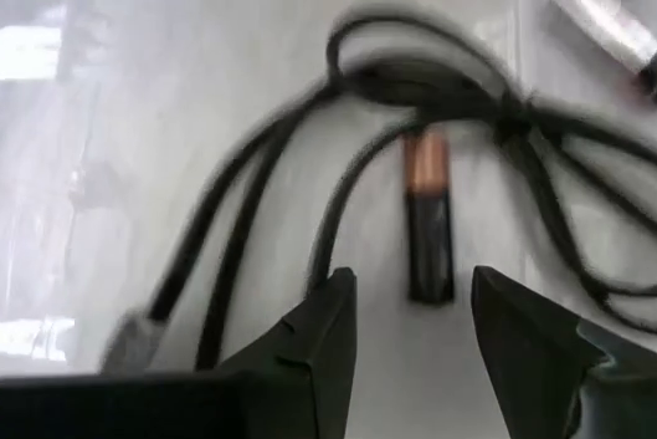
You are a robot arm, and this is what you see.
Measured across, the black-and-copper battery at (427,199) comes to 1.2 cm.
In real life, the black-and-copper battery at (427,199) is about 5.1 cm long.
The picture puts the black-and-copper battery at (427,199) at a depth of 11.8 cm.
